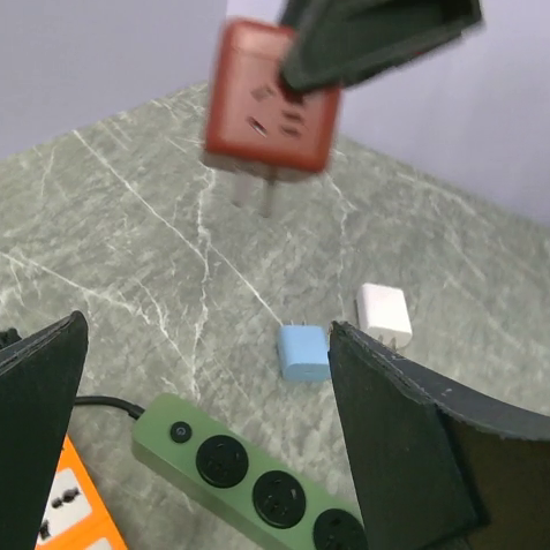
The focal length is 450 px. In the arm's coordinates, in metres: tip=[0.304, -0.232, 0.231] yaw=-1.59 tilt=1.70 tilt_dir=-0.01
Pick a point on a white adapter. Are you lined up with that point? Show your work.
White adapter: at (381, 304)
Where the gripper would land if lowered straight down: (175, 540)
Error right in the image ≈ 0.183 m
Error up in the image ≈ 0.212 m
Image right, in the arm's axes = (cos(yaw), sin(yaw)) = (cos(-1.59), sin(-1.59)) = (-0.019, -1.000)
Image up, in the arm's axes = (-sin(yaw), cos(yaw)) = (1.000, -0.019)
Move = error right * image right + error up * image up = 0.183 * (-0.019, -1.000) + 0.212 * (1.000, -0.019) = (0.209, -0.187) m
Goal = tip + move = (0.304, -0.232) + (0.209, -0.187) = (0.513, -0.419) m
Length of the move = sqrt(0.209^2 + (-0.187)^2) = 0.280 m
Lined up (within 0.02 m)? 0.280 >= 0.02, so no
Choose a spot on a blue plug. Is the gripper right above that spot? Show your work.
Blue plug: at (301, 343)
Where the gripper would land if lowered straight down: (175, 540)
Error right in the image ≈ 0.095 m
Error up in the image ≈ 0.154 m
Image right, in the arm's axes = (cos(yaw), sin(yaw)) = (cos(-1.59), sin(-1.59)) = (-0.019, -1.000)
Image up, in the arm's axes = (-sin(yaw), cos(yaw)) = (1.000, -0.019)
Move = error right * image right + error up * image up = 0.095 * (-0.019, -1.000) + 0.154 * (1.000, -0.019) = (0.152, -0.098) m
Goal = tip + move = (0.304, -0.232) + (0.152, -0.098) = (0.456, -0.330) m
Length of the move = sqrt(0.152^2 + (-0.098)^2) = 0.181 m
Lined up (within 0.02 m)? 0.181 >= 0.02, so no
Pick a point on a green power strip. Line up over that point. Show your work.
Green power strip: at (263, 498)
Where the gripper would land if lowered straight down: (175, 540)
Error right in the image ≈ 0.055 m
Error up in the image ≈ 0.019 m
Image right, in the arm's axes = (cos(yaw), sin(yaw)) = (cos(-1.59), sin(-1.59)) = (-0.019, -1.000)
Image up, in the arm's axes = (-sin(yaw), cos(yaw)) = (1.000, -0.019)
Move = error right * image right + error up * image up = 0.055 * (-0.019, -1.000) + 0.019 * (1.000, -0.019) = (0.018, -0.055) m
Goal = tip + move = (0.304, -0.232) + (0.018, -0.055) = (0.322, -0.287) m
Length of the move = sqrt(0.018^2 + (-0.055)^2) = 0.058 m
Already lined up (within 0.02 m)? 0.058 >= 0.02, so no
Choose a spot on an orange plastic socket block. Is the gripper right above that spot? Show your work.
Orange plastic socket block: at (261, 122)
Where the gripper would land if lowered straight down: (175, 540)
Error right in the image ≈ 0.016 m
Error up in the image ≈ 0.085 m
Image right, in the arm's axes = (cos(yaw), sin(yaw)) = (cos(-1.59), sin(-1.59)) = (-0.019, -1.000)
Image up, in the arm's axes = (-sin(yaw), cos(yaw)) = (1.000, -0.019)
Move = error right * image right + error up * image up = 0.016 * (-0.019, -1.000) + 0.085 * (1.000, -0.019) = (0.085, -0.018) m
Goal = tip + move = (0.304, -0.232) + (0.085, -0.018) = (0.389, -0.250) m
Length of the move = sqrt(0.085^2 + (-0.018)^2) = 0.087 m
Lined up (within 0.02 m)? 0.087 >= 0.02, so no
